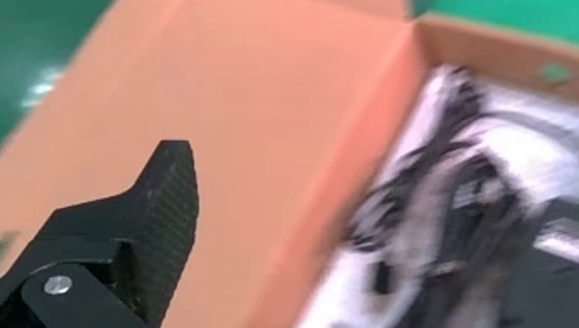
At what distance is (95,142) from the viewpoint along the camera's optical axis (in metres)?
0.535

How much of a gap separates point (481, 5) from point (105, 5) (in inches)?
12.03

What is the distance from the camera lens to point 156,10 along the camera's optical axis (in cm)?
57.7

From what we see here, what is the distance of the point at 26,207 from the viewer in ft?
1.749

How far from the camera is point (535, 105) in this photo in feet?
1.347

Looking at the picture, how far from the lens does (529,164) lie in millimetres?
396

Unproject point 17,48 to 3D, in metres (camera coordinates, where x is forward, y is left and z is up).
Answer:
(0.623, 0.217, 0.095)

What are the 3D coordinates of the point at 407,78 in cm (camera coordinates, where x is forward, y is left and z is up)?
(44.0, -7.2, 5.2)

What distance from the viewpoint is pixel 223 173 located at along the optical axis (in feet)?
1.539

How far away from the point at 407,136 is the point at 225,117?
12.7 cm

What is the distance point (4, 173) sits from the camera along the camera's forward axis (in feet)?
1.830

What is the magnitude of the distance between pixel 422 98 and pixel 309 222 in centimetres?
10.2

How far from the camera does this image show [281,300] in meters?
0.414

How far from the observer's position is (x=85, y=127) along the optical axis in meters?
0.547

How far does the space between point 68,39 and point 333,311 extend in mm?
330

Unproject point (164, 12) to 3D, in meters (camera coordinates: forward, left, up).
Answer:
(0.571, 0.093, 0.116)
